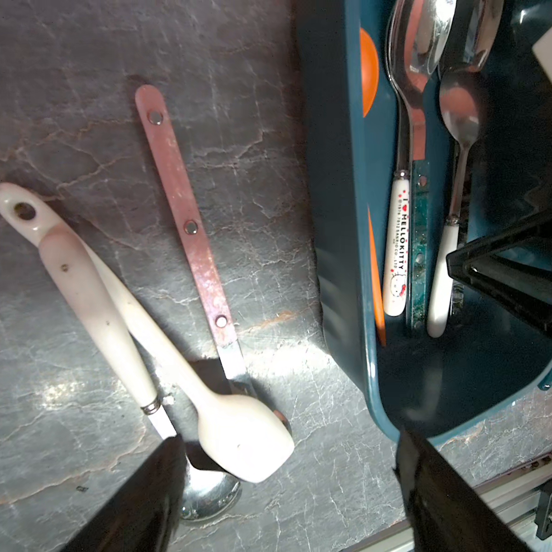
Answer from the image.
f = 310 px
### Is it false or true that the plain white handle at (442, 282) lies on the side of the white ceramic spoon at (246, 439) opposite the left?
true

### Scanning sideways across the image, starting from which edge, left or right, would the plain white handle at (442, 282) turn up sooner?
right

